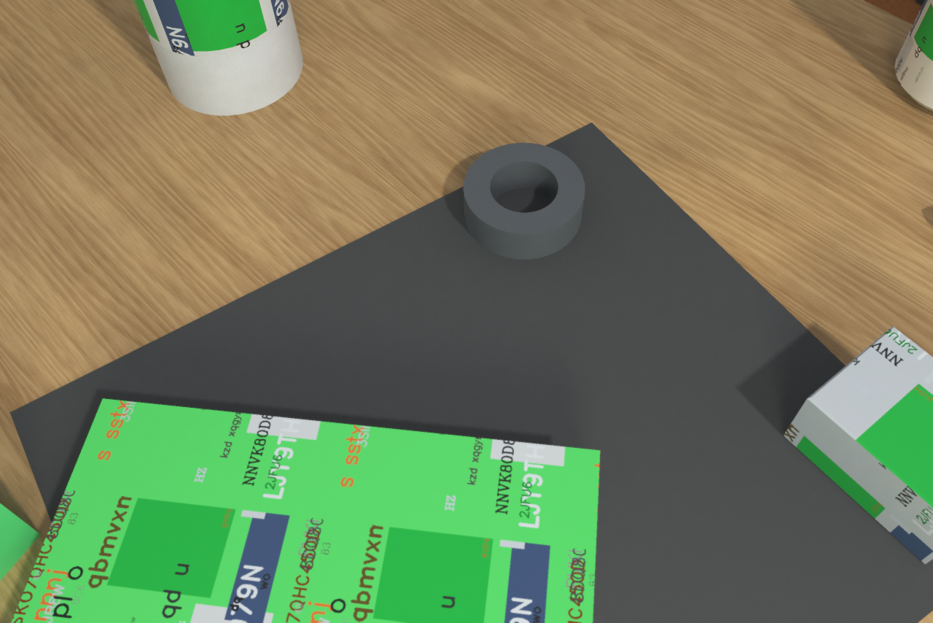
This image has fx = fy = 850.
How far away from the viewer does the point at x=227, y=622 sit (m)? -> 0.282 m
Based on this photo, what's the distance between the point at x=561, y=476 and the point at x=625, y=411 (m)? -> 0.060 m
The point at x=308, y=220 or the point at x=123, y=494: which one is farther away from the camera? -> The point at x=308, y=220
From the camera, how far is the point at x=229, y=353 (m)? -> 0.376 m
